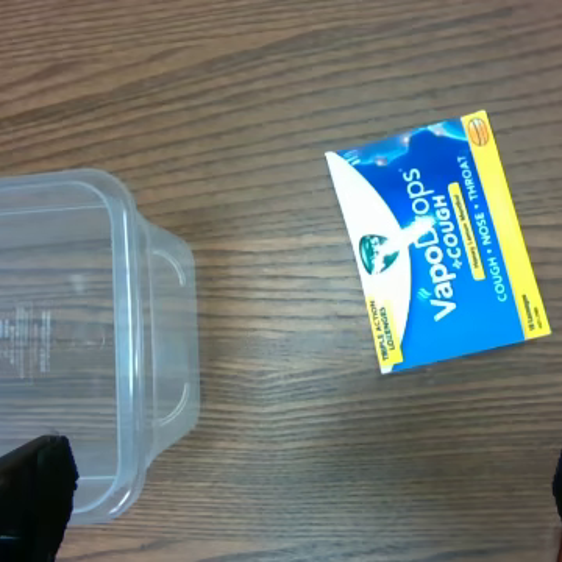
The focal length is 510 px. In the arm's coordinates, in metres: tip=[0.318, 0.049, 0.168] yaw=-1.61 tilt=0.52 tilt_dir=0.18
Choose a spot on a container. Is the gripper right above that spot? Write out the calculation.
Container: pixel (5, 317)
Where the gripper would land: (350, 370)
Error right in the image: about -0.206 m
Error up in the image: about 0.027 m
Image right, in the arm's axes = (cos(yaw), sin(yaw)) = (cos(-1.61), sin(-1.61)) = (-0.039, -0.999)
Image up, in the arm's axes = (-sin(yaw), cos(yaw)) = (0.999, -0.039)
Move = error right * image right + error up * image up = -0.206 * (-0.039, -0.999) + 0.027 * (0.999, -0.039) = (0.035, 0.205) m
Target = tip + move = (0.318, 0.049) + (0.035, 0.205) = (0.353, 0.254) m
Distance to move = sqrt(0.035^2 + 0.205^2) = 0.208 m
Lined up (within 0.02 m)? 0.208 >= 0.02, so no
